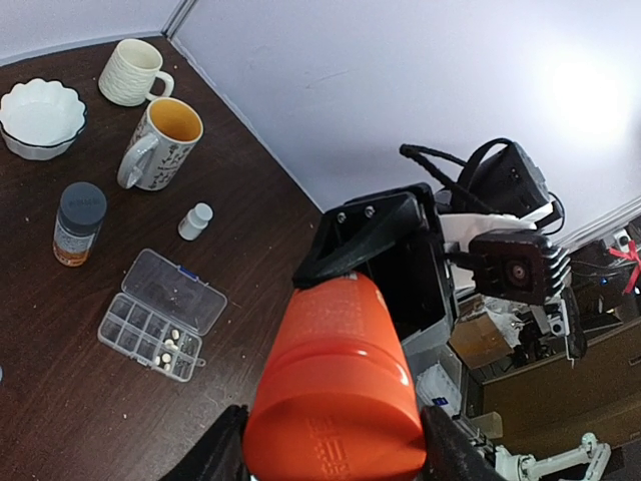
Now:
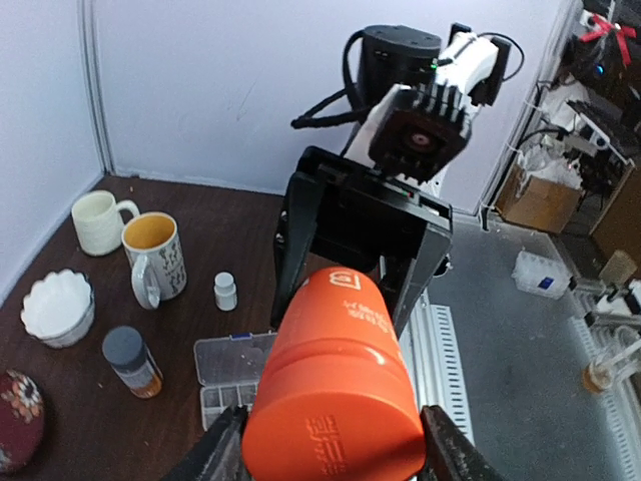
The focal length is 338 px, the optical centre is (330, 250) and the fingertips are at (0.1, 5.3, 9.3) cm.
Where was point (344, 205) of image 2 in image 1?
[409, 248]
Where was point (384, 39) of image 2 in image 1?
[526, 166]
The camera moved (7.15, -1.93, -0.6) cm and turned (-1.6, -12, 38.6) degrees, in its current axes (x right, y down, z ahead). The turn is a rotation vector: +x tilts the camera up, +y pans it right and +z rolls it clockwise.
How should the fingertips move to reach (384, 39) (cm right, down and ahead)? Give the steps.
In image 1: (526, 166)
Lens distortion: too large to triangulate
Depth by eye ~ 19.0 cm
Right of the camera ~ 3.5 cm
Down from the camera ~ -13.8 cm
From the fingertips = (right, down, depth) - fingertips = (3.5, -13.8, 19.0) - (0.1, 5.3, 9.3) = (3.4, -19.1, 9.7) cm
Is that point where the fingertips would close? no
